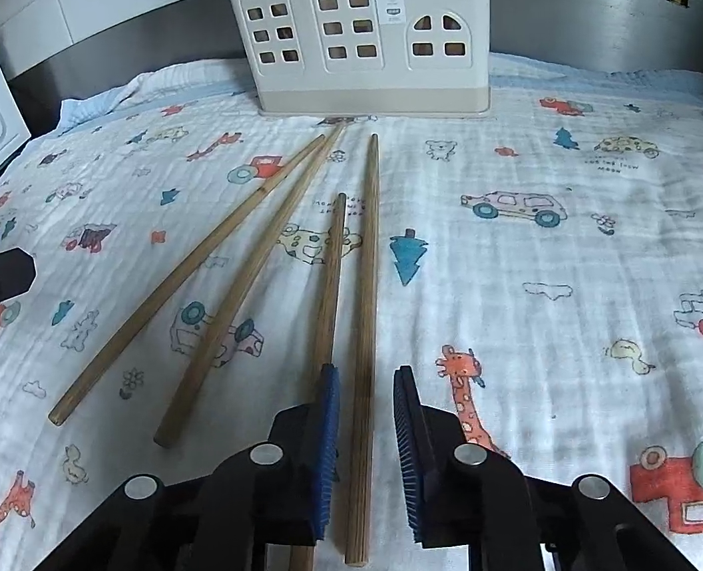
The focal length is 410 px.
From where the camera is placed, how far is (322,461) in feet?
0.262

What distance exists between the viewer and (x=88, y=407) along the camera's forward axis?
0.501ft

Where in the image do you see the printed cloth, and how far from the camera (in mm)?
(596, 235), 175 mm

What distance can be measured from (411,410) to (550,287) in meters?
0.099

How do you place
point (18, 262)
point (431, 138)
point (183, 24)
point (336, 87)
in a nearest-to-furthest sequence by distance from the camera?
point (18, 262)
point (431, 138)
point (336, 87)
point (183, 24)

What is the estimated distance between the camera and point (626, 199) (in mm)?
189

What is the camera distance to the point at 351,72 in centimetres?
26.8

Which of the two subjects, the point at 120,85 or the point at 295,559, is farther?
the point at 120,85

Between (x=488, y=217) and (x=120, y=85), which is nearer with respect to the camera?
(x=488, y=217)

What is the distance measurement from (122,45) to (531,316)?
55.2 centimetres

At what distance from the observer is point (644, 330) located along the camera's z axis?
0.137m

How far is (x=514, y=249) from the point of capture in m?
0.179

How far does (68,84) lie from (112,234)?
434 millimetres

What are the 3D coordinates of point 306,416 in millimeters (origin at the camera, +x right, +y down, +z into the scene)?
(-11, 32, 96)

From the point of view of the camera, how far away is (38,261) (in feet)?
0.778

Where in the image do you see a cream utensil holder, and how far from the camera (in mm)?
(363,36), 244 mm

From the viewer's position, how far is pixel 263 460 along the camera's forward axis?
0.076 m

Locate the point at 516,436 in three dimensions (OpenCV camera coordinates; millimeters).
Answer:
(55, 51, 123)

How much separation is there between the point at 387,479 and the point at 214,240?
0.151 metres
